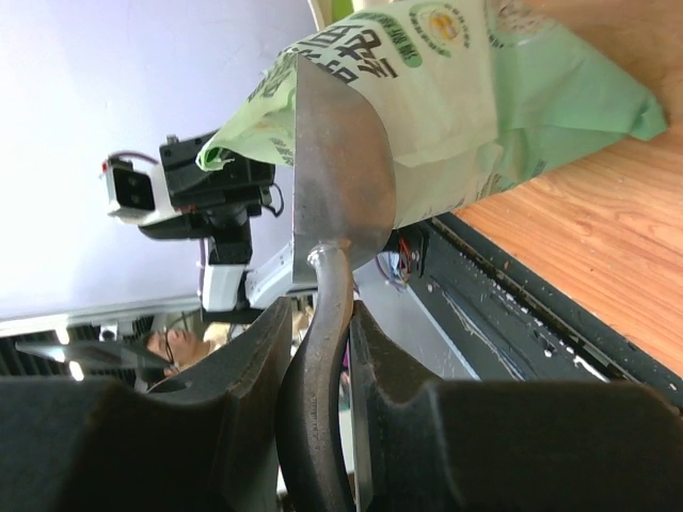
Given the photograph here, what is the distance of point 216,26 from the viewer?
751mm

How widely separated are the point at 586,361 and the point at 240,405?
0.318 m

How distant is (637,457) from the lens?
30mm

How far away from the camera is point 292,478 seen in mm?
92

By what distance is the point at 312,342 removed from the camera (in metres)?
0.113

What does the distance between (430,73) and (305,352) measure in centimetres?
14.4

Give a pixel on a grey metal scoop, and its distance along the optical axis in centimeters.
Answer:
(342, 160), 14.4 centimeters

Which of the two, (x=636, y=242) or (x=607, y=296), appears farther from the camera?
(x=607, y=296)

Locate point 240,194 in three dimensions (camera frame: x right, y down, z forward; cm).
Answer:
(-10.0, -6.0, 42.4)

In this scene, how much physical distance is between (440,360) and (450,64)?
445 millimetres

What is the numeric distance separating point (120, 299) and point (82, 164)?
0.312m

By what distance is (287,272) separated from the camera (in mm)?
663

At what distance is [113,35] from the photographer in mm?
726

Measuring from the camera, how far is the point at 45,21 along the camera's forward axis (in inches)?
27.46

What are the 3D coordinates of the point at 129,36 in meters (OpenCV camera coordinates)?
(-0.372, -0.386, 0.731)

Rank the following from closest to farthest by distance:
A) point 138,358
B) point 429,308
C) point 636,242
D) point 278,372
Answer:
1. point 278,372
2. point 636,242
3. point 429,308
4. point 138,358

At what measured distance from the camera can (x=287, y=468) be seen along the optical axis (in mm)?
95

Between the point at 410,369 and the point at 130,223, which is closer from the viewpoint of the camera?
the point at 410,369
